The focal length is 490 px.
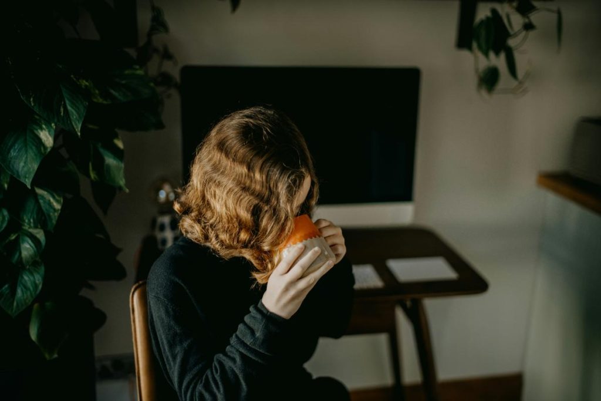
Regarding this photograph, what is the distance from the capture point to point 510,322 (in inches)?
83.7

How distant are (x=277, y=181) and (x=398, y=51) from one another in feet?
3.37

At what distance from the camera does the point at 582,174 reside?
1755 millimetres

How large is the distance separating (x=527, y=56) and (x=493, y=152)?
0.36m

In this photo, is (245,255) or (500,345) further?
(500,345)

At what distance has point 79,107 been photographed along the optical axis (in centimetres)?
103

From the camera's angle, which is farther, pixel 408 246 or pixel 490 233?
pixel 490 233

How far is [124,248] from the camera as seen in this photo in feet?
5.71

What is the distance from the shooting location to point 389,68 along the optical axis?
1.44m

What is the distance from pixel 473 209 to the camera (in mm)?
1922

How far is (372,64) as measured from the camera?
5.55 feet

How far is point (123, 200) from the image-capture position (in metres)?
1.68

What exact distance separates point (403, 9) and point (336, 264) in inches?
38.4

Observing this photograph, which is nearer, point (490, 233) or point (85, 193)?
point (85, 193)

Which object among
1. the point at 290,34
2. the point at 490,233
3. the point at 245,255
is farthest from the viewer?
the point at 490,233

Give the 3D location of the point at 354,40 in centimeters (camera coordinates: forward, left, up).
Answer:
(166, -18, 54)

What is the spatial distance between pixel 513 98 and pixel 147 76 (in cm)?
131

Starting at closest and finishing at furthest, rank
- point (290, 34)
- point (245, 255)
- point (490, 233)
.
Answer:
1. point (245, 255)
2. point (290, 34)
3. point (490, 233)

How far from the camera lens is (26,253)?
112cm

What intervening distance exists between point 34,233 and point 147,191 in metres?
0.57

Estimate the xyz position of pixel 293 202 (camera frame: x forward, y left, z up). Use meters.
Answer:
(0.88, 0.01, 0.00)

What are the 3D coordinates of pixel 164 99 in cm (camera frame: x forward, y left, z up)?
(159, 44, 33)

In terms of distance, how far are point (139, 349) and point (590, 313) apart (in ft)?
5.08
